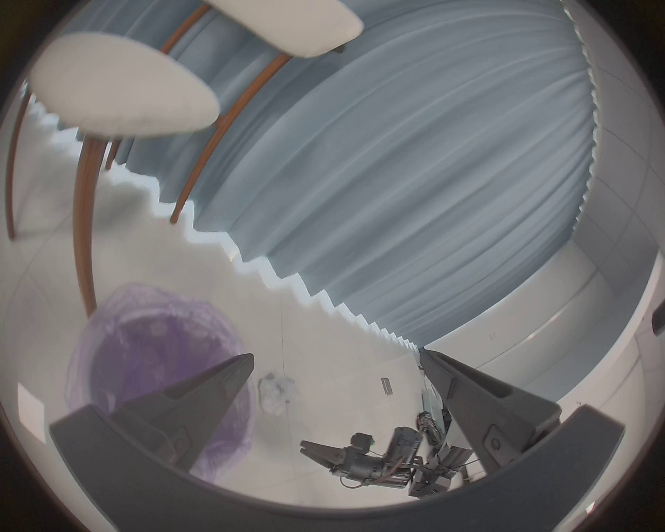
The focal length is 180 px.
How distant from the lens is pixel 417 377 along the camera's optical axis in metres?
1.611

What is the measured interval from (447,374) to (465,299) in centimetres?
176.0

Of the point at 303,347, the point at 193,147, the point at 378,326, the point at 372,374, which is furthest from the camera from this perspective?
the point at 378,326

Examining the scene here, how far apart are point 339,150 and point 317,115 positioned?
11.9 centimetres

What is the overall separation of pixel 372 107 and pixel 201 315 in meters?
0.654

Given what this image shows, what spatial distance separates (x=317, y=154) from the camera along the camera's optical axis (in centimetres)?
49.0

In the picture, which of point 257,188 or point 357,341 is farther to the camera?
point 357,341

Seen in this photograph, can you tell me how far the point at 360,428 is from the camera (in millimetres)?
624

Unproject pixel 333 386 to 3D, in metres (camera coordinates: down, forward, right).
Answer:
(0.510, 0.679, 0.001)

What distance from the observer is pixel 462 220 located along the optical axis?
739 millimetres

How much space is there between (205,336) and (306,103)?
1.756 ft

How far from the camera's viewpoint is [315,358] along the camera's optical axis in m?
0.701

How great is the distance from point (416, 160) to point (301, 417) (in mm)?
934

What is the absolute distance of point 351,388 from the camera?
753 mm

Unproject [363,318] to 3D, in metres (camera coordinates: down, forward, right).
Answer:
(0.403, 1.339, 0.238)

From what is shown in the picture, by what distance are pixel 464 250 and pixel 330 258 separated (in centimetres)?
79.9

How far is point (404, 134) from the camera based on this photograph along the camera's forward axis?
49.7 centimetres

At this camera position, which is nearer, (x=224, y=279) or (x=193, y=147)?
(x=193, y=147)

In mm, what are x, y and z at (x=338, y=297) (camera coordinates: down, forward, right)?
(178, 1011, 34)

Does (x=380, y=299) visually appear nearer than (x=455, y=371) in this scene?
No

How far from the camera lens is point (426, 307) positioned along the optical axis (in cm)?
132.4

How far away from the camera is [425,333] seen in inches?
72.06

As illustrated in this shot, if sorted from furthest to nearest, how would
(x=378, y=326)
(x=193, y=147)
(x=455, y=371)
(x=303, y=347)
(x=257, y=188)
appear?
(x=378, y=326) → (x=303, y=347) → (x=257, y=188) → (x=193, y=147) → (x=455, y=371)
